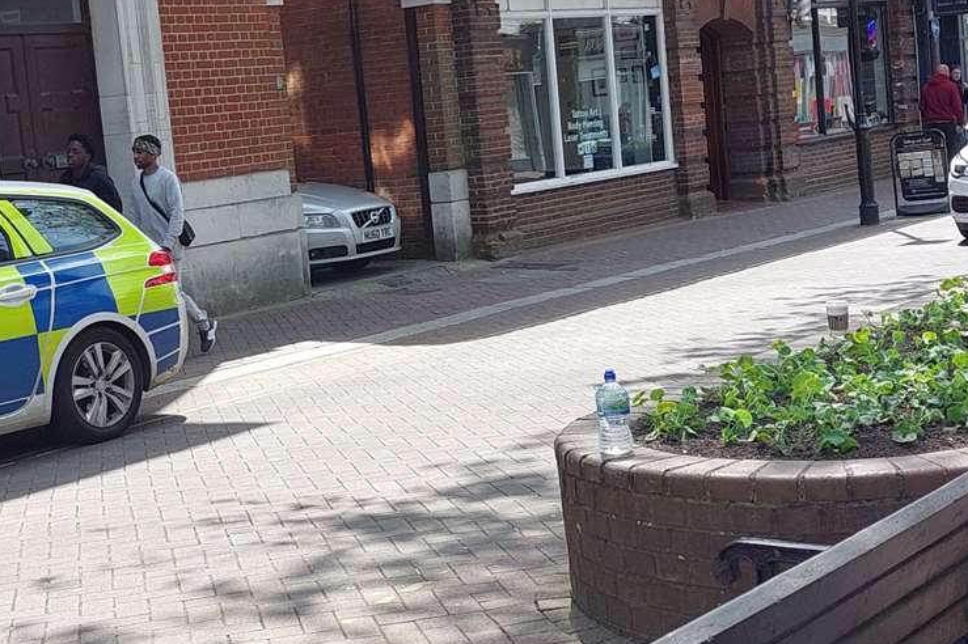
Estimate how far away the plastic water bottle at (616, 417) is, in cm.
521.5
